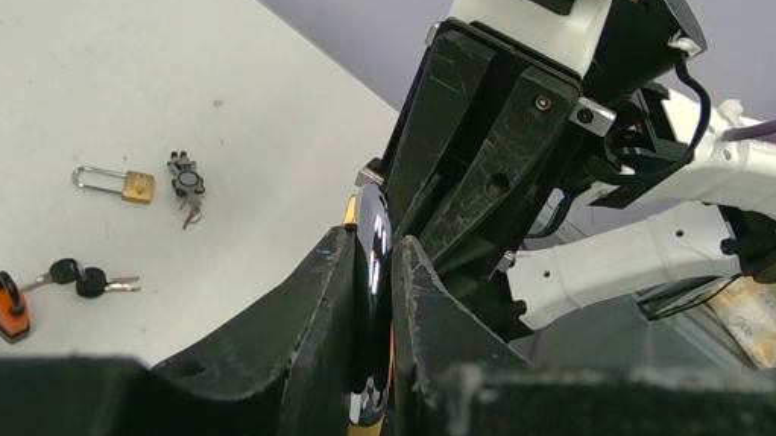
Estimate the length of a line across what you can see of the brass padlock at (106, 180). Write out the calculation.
Real size ≈ 7.5 cm
Edges: (72, 174), (152, 190)
Apparent size = sqrt((152 - 72)^2 + (190 - 174)^2) = 82 px
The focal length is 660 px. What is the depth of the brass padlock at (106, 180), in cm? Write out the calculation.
Distance = focal length * real size / apparent size = 660 * 7.5 / 82 = 60.4 cm
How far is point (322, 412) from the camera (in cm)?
7.9
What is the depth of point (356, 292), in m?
0.12
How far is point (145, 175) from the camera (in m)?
0.66
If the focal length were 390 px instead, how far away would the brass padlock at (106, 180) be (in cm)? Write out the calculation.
Distance = focal length * real size / apparent size = 390 * 7.5 / 82 = 35.7 cm
